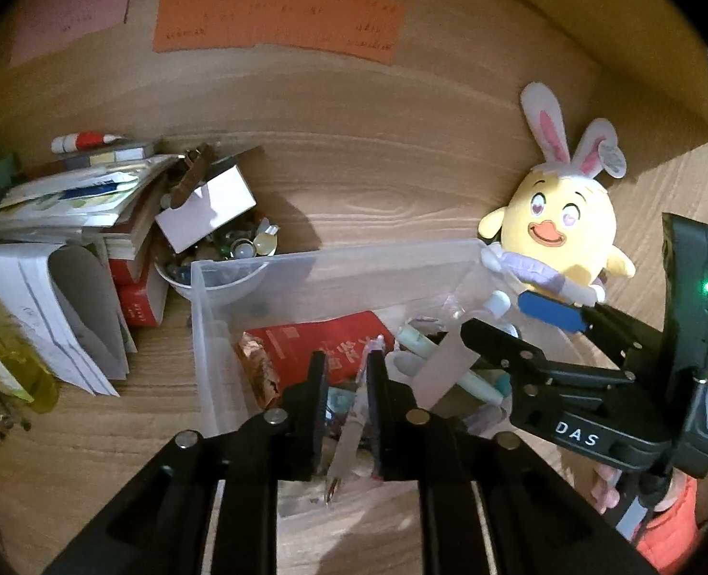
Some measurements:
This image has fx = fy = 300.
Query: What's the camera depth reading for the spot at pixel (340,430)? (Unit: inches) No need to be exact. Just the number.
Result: 7
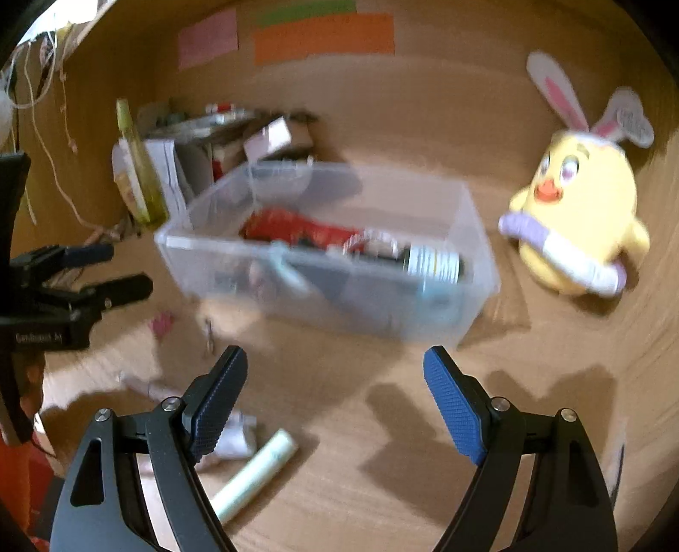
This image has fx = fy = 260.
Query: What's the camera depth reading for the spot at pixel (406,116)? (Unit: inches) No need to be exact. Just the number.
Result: 12
